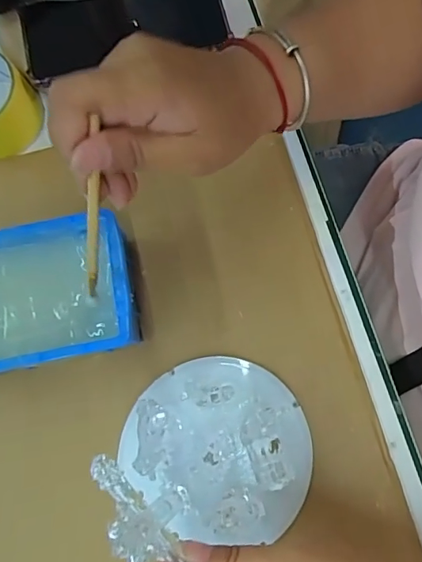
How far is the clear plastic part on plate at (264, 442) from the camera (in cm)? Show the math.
Endpoints: (259, 404), (268, 491)
True span ≈ 5.9 cm
Span in pixels = √((268 − 259)² + (491 − 404)²) = 87 px
Focal length ≈ 470 px
Distance = focal length × true span ÷ span in pixels = 470 × 5.9 ÷ 87 = 31.9 cm
